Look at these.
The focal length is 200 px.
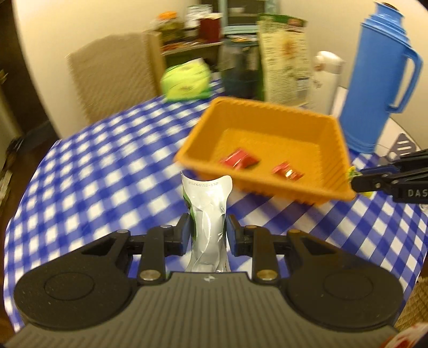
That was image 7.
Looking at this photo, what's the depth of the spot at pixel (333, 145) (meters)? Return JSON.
{"result_m": 0.323}
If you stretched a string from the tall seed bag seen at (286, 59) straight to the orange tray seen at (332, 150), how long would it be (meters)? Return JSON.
{"result_m": 0.275}
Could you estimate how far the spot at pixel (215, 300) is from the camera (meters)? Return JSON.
{"result_m": 0.049}
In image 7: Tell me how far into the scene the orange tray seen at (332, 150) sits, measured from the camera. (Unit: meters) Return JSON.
{"result_m": 0.324}
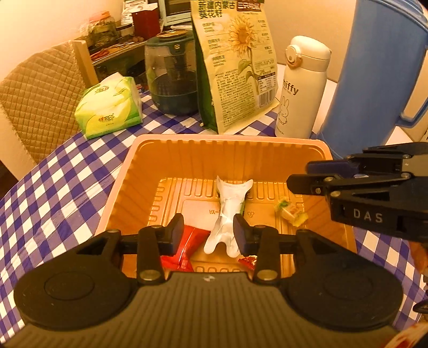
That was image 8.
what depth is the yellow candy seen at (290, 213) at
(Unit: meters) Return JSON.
{"result_m": 0.237}
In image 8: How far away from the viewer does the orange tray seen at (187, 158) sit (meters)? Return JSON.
{"result_m": 0.279}
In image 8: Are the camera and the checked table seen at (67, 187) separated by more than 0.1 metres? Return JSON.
{"result": true}
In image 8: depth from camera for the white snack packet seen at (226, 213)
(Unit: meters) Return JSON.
{"result_m": 0.234}
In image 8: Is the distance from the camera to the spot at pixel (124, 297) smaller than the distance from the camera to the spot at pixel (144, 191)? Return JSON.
{"result": true}
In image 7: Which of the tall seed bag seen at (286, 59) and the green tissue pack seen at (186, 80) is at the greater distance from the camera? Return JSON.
{"result": "green tissue pack"}
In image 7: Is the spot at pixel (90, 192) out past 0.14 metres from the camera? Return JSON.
{"result": true}
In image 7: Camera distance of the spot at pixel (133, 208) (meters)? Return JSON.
{"result_m": 0.311}
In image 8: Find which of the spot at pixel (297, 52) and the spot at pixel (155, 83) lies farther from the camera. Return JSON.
{"result": "spot at pixel (155, 83)"}
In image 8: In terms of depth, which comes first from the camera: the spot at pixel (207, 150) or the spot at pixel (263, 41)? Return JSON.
{"result": "spot at pixel (207, 150)"}
